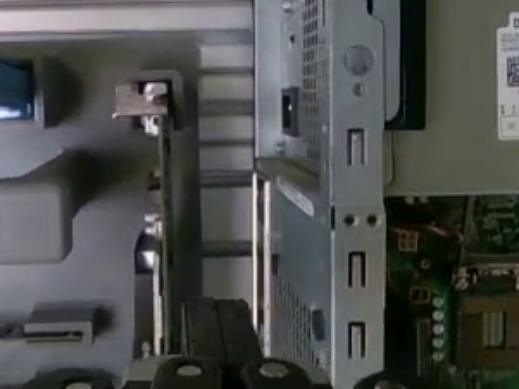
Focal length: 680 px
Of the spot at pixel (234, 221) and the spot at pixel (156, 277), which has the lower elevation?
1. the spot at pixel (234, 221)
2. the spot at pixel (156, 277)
1. the spot at pixel (234, 221)
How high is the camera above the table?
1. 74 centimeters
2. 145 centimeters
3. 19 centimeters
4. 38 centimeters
4. 38 centimeters
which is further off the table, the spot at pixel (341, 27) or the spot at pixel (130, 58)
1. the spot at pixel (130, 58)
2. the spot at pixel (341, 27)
2. the spot at pixel (341, 27)
